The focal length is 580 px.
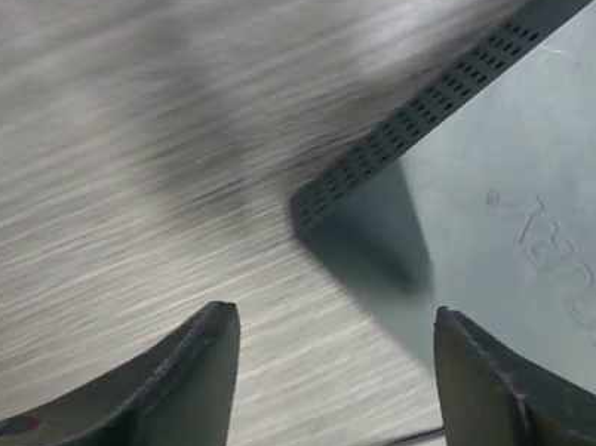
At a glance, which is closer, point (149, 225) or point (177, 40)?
point (177, 40)

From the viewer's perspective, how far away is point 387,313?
15.7cm

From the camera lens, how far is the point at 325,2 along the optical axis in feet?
0.472

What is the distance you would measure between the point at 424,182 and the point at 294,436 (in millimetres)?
119

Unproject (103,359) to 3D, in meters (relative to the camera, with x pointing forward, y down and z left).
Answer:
(0.187, 0.043, 0.061)

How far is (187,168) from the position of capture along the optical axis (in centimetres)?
16.0

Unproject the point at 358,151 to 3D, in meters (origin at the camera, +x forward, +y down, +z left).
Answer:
(0.157, -0.019, -0.016)

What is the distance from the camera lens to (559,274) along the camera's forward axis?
6.19 inches

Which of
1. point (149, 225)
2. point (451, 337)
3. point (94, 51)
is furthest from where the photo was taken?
point (149, 225)

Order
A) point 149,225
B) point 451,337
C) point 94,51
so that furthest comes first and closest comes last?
1. point 149,225
2. point 94,51
3. point 451,337

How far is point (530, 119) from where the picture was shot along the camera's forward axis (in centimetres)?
13.5

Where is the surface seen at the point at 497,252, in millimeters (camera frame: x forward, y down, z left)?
(152, 8, -53)

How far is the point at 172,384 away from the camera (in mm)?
93

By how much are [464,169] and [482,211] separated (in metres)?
0.013

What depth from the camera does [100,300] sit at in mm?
177

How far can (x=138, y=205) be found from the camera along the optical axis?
16.4 centimetres

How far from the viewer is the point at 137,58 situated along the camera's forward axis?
146 millimetres

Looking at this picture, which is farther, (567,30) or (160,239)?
(160,239)

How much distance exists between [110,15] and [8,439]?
104 mm

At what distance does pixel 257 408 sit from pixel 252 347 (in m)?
0.028

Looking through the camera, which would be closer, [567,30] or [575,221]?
[567,30]

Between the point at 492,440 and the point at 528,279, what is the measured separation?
0.255ft
